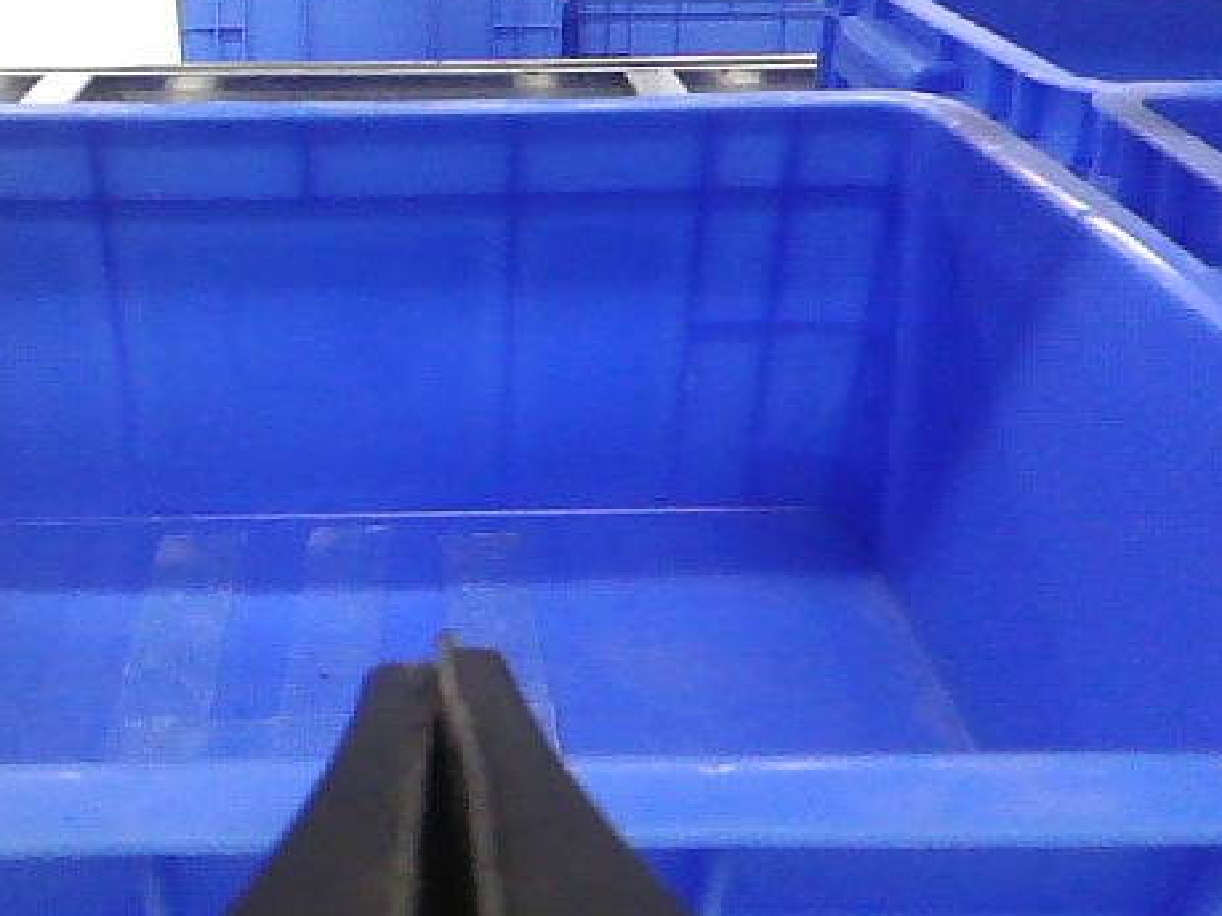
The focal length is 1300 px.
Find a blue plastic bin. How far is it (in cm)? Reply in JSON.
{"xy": [251, 3], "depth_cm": 125.6}
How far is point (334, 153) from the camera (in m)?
0.419
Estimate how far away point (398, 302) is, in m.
0.443
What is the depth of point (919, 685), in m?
0.398
